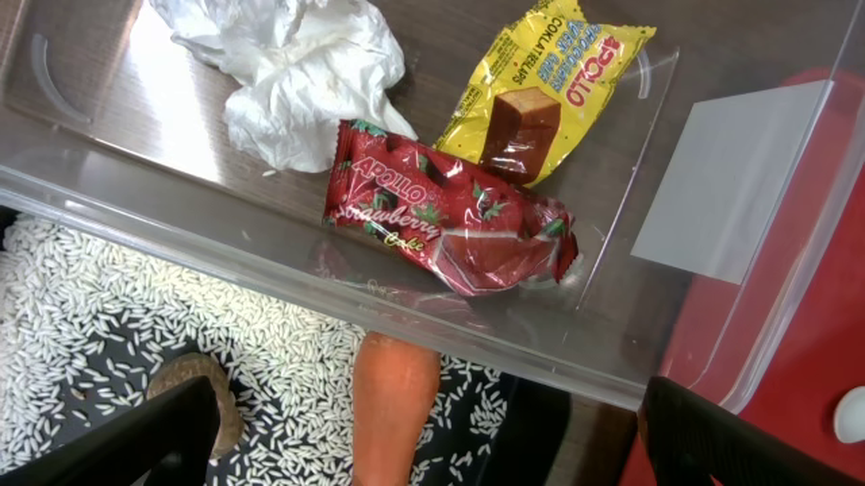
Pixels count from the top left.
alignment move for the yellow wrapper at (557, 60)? 5.4 cm to the right and 6.1 cm up.
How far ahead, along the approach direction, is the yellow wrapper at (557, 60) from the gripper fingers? Close to 13.1 cm.
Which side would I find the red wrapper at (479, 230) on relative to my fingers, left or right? I'm going with right.
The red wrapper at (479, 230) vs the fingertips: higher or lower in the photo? The red wrapper at (479, 230) is higher in the photo.
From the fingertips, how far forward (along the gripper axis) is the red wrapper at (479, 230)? Still 9.9 cm.
